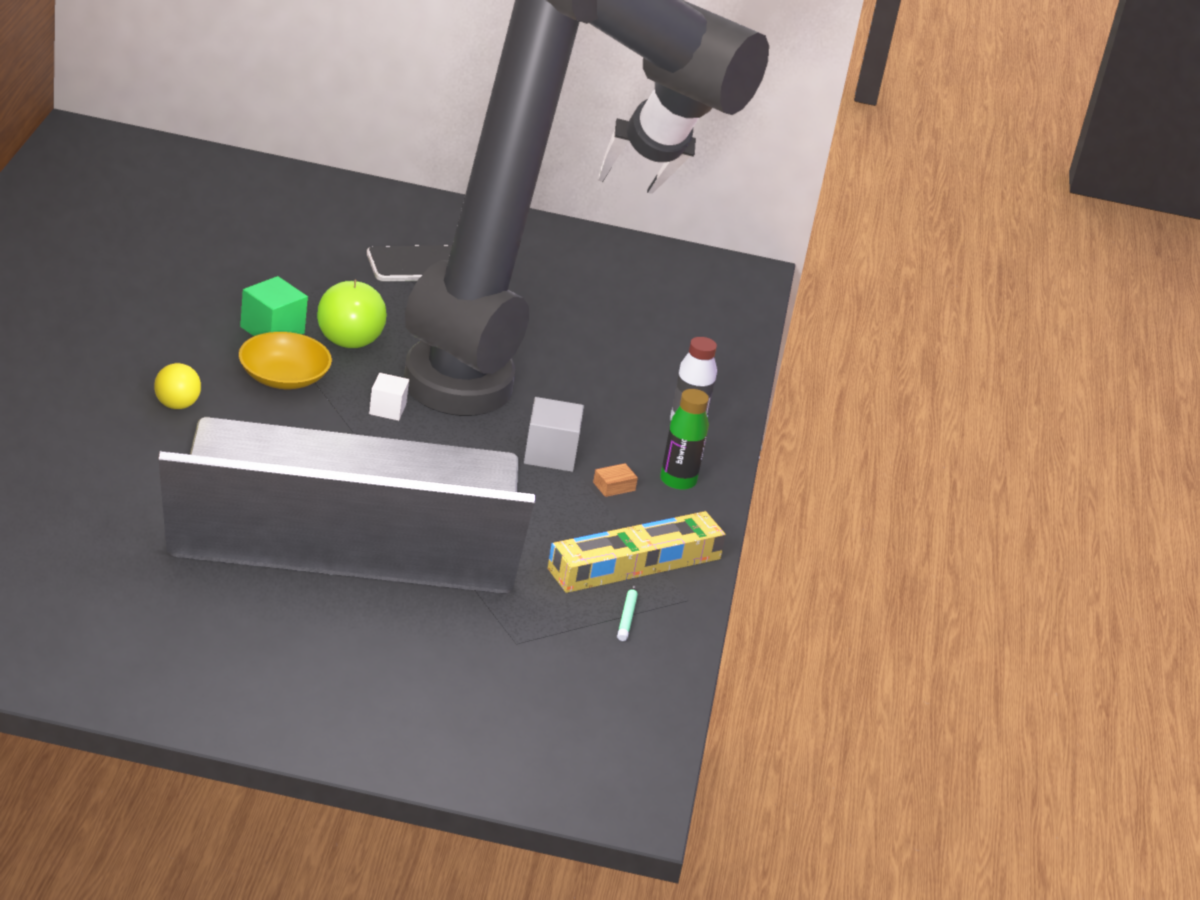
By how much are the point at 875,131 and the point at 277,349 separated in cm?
296.7

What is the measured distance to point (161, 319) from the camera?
2.739 metres

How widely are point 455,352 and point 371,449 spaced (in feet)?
0.508

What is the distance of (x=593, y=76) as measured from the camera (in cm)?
297.0

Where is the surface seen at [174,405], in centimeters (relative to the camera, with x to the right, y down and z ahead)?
(-47.0, -4.9, 257.3)

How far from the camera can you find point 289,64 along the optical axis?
303.0 centimetres

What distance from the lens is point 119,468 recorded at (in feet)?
8.169

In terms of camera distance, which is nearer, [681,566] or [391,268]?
[681,566]

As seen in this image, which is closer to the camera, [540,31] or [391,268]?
[540,31]

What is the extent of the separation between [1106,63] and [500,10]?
253.6cm

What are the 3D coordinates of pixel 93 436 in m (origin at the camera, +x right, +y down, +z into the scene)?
(-0.550, -0.015, 2.530)

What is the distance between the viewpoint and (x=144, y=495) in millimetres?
2458

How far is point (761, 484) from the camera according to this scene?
4.172 meters

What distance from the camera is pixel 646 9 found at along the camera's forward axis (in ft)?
8.204

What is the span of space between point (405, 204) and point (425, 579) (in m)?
0.801

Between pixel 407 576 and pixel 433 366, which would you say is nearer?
pixel 407 576

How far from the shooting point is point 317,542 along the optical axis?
91.60 inches
